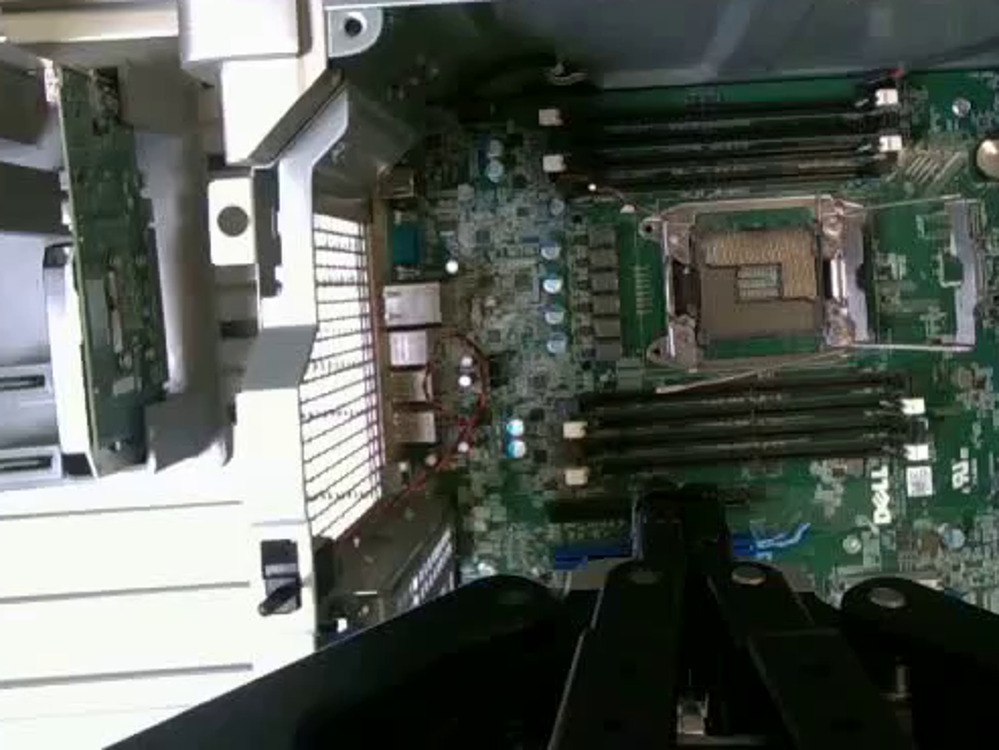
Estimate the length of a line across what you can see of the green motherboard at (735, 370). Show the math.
Actual size ≈ 25.7 cm
Edge pixels: (426, 388), (997, 356)
Size in the image = √((997 - 426)² + (388 - 356)²) = 572 px
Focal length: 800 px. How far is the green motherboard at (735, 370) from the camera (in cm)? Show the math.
Depth = focal length · actual size / size in the image = 800 · 25.7 / 572 = 35.9 cm
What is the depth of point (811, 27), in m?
0.292
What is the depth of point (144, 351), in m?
0.340
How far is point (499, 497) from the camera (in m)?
0.361
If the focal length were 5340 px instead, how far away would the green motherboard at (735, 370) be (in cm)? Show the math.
Depth = focal length · actual size / size in the image = 5340 · 25.7 / 572 = 239.9 cm
